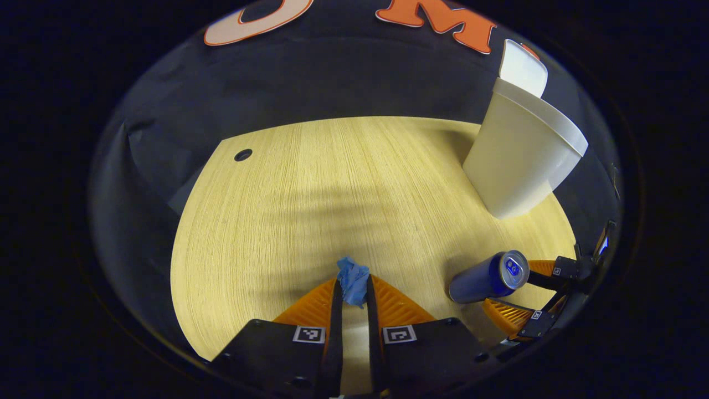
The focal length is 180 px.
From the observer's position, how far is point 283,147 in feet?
1.25

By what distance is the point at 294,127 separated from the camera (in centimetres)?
42.7

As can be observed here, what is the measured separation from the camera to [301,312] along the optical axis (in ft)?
0.28

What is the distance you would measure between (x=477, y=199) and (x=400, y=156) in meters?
0.20

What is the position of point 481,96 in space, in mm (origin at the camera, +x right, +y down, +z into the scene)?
(433, -414, 376)

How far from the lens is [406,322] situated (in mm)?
74

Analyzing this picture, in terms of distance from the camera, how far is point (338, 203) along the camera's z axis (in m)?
0.30

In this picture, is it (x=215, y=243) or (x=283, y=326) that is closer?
(x=283, y=326)

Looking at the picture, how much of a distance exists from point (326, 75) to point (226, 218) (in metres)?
0.41

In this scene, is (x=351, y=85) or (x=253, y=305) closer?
(x=253, y=305)

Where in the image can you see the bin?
(520, 160)

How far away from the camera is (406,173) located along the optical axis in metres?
0.34

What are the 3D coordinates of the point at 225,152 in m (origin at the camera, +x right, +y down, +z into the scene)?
(-0.358, -0.162, 0.377)

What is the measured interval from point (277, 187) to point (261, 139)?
207 millimetres

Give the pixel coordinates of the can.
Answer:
(487, 277)

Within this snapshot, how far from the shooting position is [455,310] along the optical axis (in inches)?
7.22

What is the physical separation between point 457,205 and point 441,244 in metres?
0.10

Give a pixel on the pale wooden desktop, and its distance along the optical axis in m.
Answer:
(310, 194), 0.305 m

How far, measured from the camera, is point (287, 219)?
274mm
